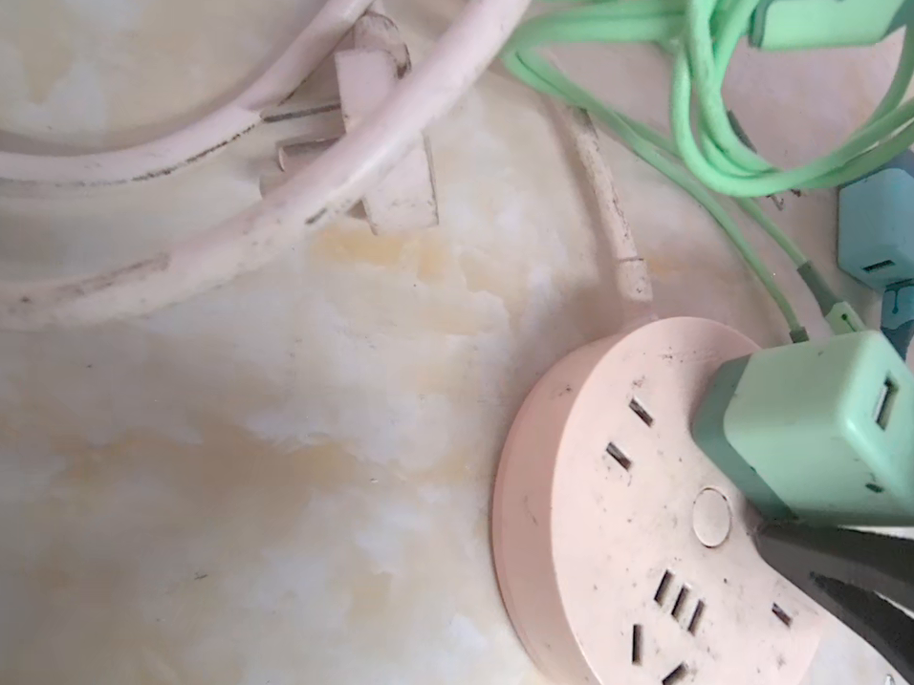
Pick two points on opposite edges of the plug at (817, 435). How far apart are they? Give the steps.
Actual span ≈ 4.3 cm
Edges: (816, 341), (819, 523)
Span in the image = √((819 − 816)² + (523 − 341)²) = 182 px
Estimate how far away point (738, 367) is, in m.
0.17
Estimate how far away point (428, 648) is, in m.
0.15
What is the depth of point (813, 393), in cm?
13.9
